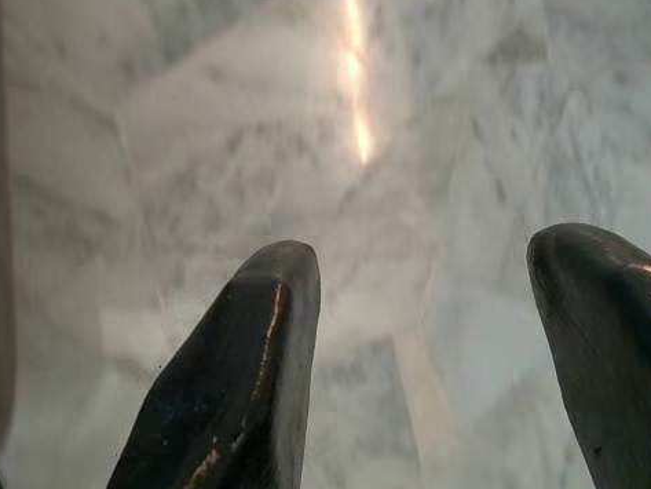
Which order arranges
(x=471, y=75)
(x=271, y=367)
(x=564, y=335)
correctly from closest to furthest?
(x=271, y=367) < (x=564, y=335) < (x=471, y=75)

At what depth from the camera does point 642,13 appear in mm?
938

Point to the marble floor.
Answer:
(308, 134)

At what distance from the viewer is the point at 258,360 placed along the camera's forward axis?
0.206 ft

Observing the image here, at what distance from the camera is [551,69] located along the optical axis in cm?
85.6

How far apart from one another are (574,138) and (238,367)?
2.931 feet

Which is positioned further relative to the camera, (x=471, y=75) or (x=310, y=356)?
(x=471, y=75)

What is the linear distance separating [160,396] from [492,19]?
0.906 meters

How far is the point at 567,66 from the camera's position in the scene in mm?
866

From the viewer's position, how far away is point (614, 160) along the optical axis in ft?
2.818

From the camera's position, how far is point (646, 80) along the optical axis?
3.005ft

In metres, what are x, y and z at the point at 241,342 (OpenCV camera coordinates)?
(-0.010, 0.011, 0.065)

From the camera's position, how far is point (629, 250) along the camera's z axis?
0.080 m

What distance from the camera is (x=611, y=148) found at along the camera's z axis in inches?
33.94

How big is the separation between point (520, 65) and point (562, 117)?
102 millimetres

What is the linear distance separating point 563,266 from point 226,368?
0.054 metres

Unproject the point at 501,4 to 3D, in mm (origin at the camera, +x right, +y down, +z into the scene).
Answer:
(273, -371, 854)
